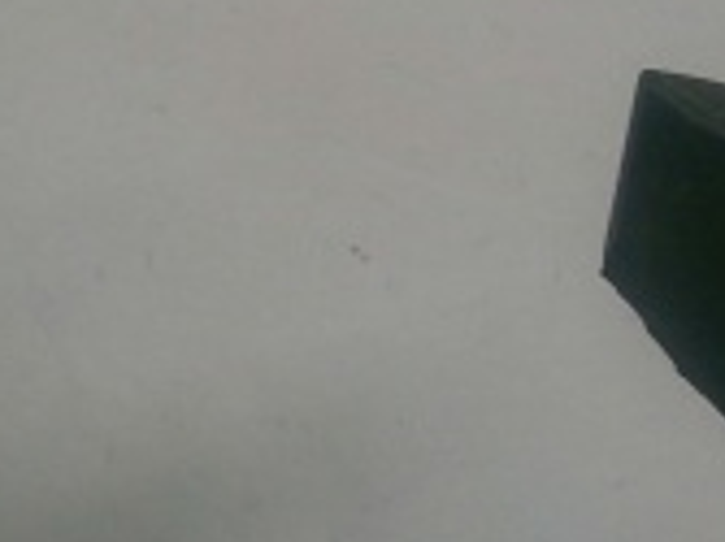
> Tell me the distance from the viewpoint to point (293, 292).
About 7.2 inches
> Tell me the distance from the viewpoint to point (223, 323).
About 6.8 inches
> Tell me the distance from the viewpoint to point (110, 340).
About 6.5 inches
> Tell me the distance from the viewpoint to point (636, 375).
About 7.6 inches
